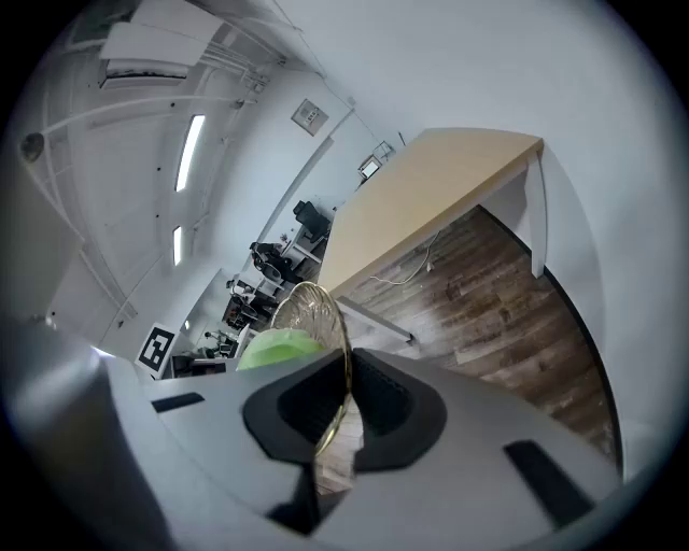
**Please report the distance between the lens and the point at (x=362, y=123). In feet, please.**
roughly 7.4 feet

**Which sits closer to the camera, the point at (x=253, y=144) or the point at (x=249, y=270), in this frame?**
the point at (x=253, y=144)

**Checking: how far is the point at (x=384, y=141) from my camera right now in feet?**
roughly 8.0 feet

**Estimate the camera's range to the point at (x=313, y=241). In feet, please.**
roughly 11.1 feet

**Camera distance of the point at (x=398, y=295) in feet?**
roughly 4.5 feet

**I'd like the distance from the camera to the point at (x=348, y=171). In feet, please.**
roughly 9.7 feet

